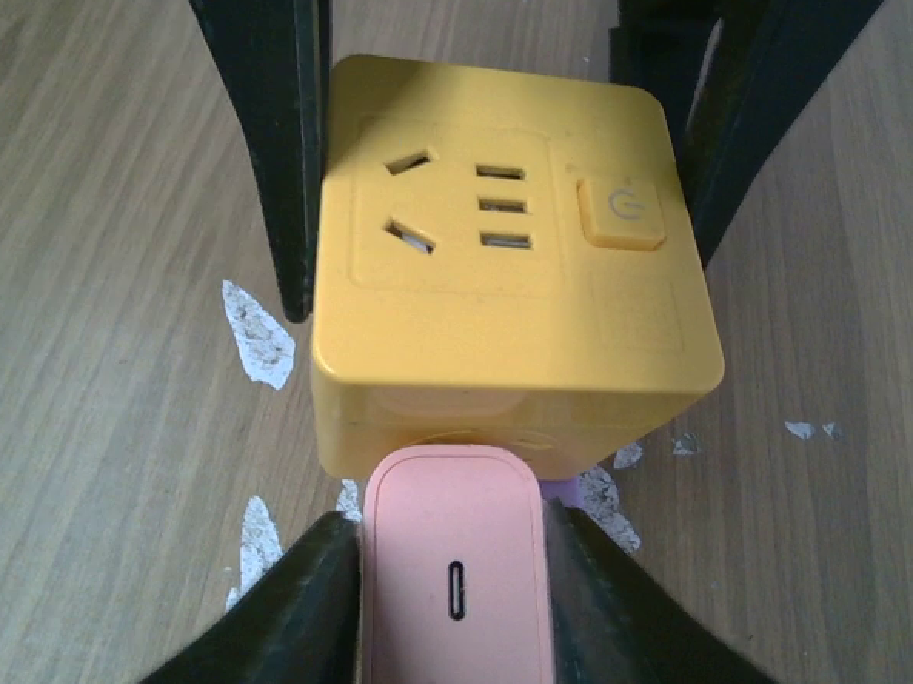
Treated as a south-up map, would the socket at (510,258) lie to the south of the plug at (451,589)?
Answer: Yes
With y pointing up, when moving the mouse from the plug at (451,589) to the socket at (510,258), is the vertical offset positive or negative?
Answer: Positive
